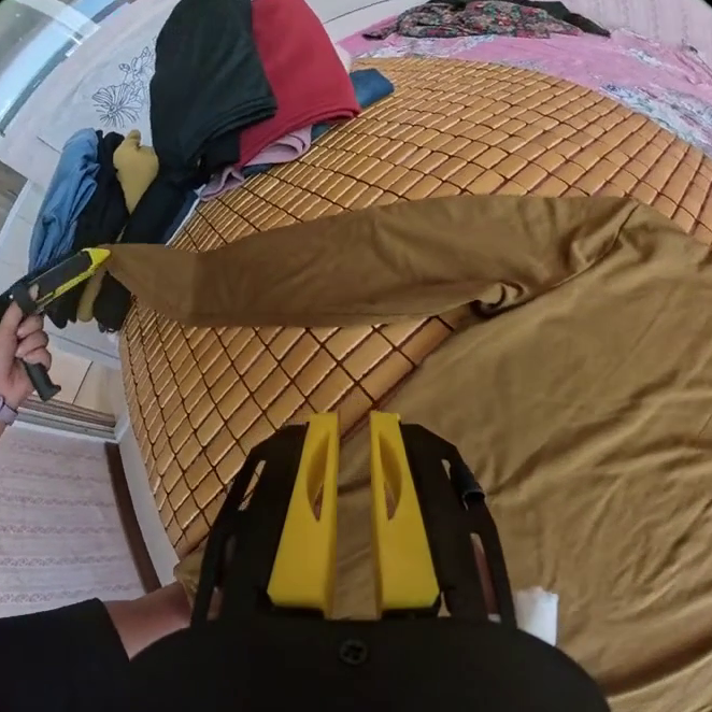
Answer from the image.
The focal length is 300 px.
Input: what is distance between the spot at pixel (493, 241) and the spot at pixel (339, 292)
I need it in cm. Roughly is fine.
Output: Close to 15 centimeters.
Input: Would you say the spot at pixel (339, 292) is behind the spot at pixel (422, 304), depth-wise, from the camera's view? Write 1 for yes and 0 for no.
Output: 1
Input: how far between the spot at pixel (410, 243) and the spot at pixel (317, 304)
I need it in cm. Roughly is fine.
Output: Looks like 11 centimeters.
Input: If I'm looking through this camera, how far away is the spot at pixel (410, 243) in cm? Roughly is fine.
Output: Looks like 27 centimeters.
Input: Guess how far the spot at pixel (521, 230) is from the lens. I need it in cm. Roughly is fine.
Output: About 24 centimeters.
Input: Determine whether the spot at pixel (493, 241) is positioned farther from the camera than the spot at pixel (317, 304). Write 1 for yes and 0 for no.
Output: 0
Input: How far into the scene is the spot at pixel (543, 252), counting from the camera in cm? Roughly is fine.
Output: Depth: 23 centimeters.
